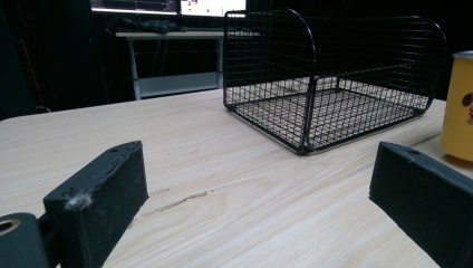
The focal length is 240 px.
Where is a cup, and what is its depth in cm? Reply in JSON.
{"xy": [460, 105], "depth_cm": 26.3}
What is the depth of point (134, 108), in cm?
44.1
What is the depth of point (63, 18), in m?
1.475
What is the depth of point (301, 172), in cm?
26.9
